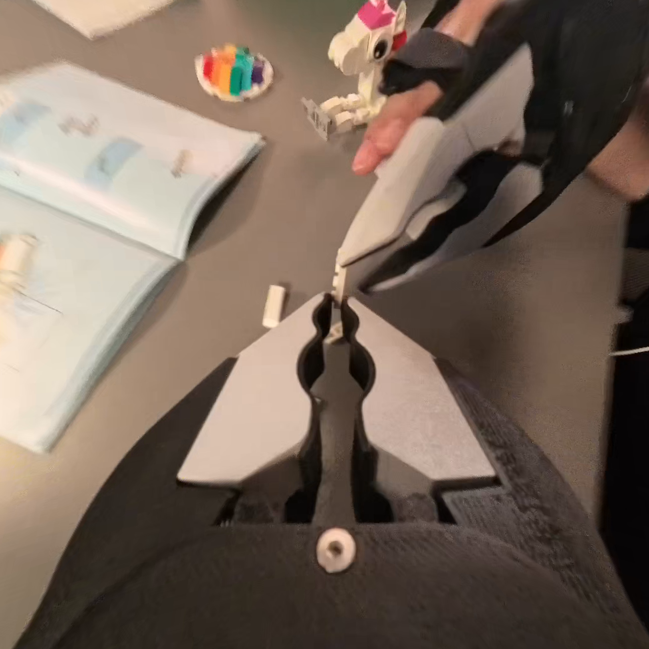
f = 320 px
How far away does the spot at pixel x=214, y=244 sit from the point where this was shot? Approximately 22.2 centimeters.
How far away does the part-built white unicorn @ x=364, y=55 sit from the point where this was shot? Approximately 21.5 centimeters.
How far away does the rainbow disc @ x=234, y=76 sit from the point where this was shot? Approximately 27.3 centimeters.
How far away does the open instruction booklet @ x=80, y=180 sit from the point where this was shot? Approximately 21.7 centimeters.
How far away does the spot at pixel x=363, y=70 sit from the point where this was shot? Approximately 22.6 centimeters.
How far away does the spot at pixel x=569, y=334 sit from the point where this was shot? Approximately 20.3 centimeters.
